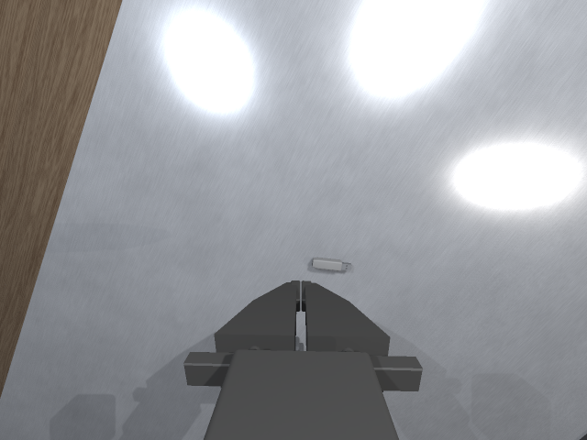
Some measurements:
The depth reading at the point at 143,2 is eight inches.
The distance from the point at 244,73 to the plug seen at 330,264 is nine inches.
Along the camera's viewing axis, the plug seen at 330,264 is ten inches out.
